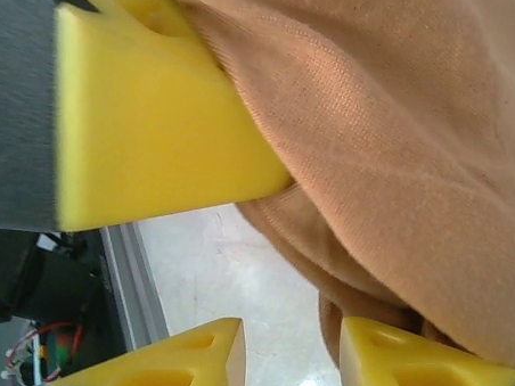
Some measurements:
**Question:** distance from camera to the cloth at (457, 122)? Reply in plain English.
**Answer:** 73 mm, roughly.

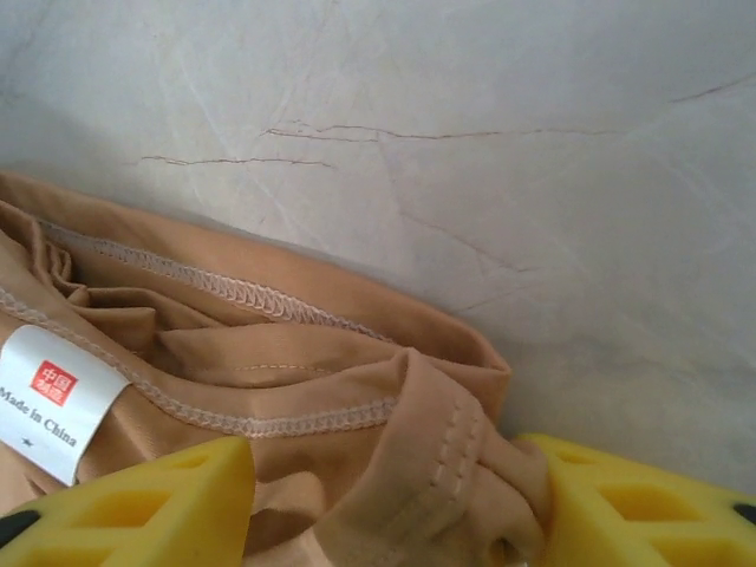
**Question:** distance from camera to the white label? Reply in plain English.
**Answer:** 101 mm, roughly.

